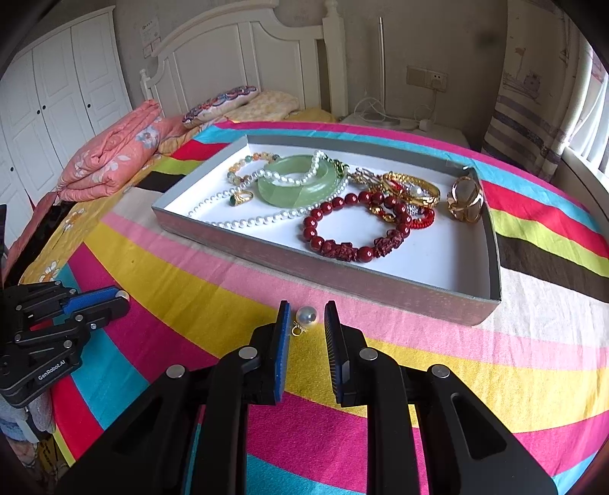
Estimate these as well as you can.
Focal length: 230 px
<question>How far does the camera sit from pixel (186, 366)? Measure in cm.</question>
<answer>12.2 cm from the camera.</answer>
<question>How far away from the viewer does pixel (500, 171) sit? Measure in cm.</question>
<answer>That's 24.9 cm.</answer>
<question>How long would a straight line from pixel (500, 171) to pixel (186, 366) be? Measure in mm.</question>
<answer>Around 436 mm, point to point.</answer>
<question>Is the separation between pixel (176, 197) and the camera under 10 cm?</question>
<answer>no</answer>
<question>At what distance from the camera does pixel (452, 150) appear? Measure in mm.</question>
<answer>I'd say 289 mm.</answer>
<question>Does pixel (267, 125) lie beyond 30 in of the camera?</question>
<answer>no</answer>
